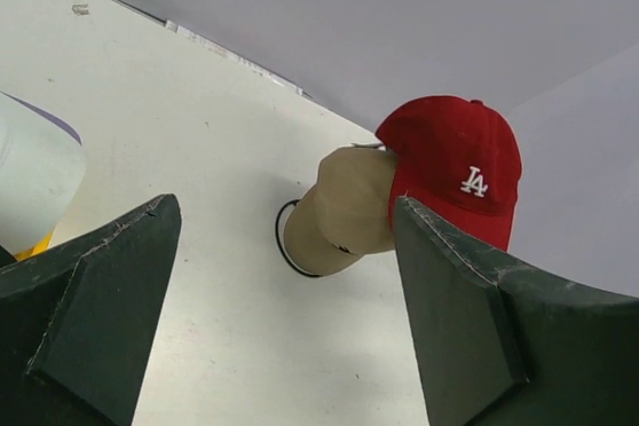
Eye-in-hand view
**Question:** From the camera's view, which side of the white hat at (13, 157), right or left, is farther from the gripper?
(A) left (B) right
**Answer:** A

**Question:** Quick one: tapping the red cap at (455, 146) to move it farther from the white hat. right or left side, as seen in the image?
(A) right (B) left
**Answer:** B

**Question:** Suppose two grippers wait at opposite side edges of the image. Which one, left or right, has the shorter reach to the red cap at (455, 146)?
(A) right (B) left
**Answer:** A

